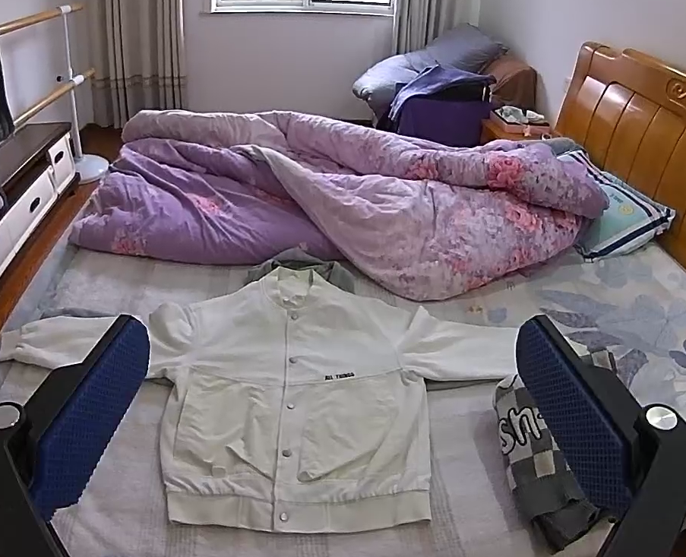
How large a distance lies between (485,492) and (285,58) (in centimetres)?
333.2

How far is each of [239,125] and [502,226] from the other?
3.415 feet

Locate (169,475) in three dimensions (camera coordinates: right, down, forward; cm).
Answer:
(-29.3, 35.2, 72.7)

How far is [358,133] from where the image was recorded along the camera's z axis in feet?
5.52

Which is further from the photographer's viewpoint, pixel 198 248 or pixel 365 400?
pixel 198 248

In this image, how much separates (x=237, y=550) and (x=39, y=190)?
86.05 inches

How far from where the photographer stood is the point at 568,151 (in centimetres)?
188.3

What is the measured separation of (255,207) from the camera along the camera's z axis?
139.3 centimetres

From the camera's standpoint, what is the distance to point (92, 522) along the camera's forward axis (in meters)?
0.65

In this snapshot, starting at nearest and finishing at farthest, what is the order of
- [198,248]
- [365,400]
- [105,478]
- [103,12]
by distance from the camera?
[105,478] → [365,400] → [198,248] → [103,12]

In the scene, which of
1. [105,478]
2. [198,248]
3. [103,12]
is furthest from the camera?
[103,12]

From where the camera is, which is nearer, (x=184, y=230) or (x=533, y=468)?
(x=533, y=468)

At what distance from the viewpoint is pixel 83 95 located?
2957 millimetres

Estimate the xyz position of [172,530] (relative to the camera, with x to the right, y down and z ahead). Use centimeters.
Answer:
(-27.7, 43.6, 67.2)

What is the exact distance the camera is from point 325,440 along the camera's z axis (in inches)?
32.88

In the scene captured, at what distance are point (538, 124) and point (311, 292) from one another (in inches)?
82.05

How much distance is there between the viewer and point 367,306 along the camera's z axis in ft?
3.81

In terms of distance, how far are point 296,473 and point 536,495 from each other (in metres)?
0.43

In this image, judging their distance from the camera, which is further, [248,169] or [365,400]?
[248,169]

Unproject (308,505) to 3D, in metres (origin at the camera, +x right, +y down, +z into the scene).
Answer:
(-0.056, 0.389, 0.732)

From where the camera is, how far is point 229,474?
75.1cm

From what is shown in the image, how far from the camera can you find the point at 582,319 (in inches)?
47.09

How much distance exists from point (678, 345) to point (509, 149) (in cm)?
90.4
